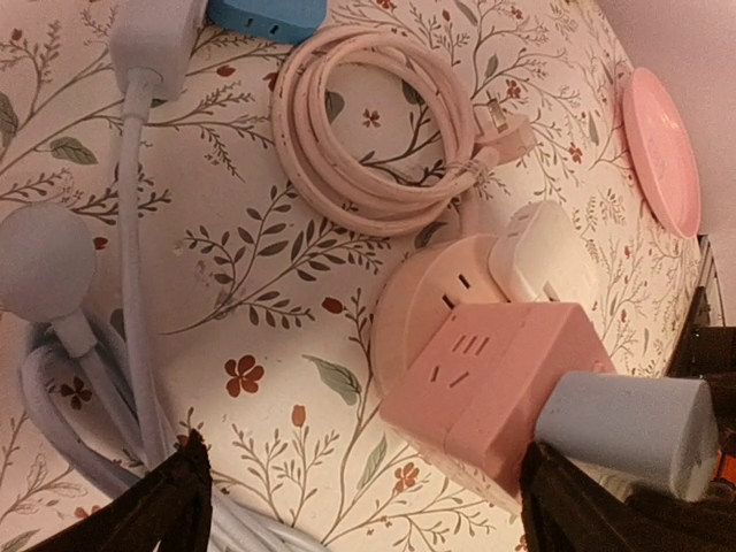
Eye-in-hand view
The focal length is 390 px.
Q: Which way do you tap the white plug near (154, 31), right or left in this view, to open the gap between it and the blue adapter?
A. right
B. left
A: B
Q: A robot ignoring depth compares the image sizes of the blue adapter and the white plug. Would it overestimate or underestimate the true size of the white plug relative to the blue adapter?
A. underestimate
B. overestimate
A: B
Q: If the blue adapter stays put and the white plug is nudged sideways toward it, is the white plug nudged left or right?
A. right
B. left
A: A
Q: Suppose the blue adapter and the white plug traded spots. Would the blue adapter then be farther from the camera than the white plug?
A. yes
B. no
A: B
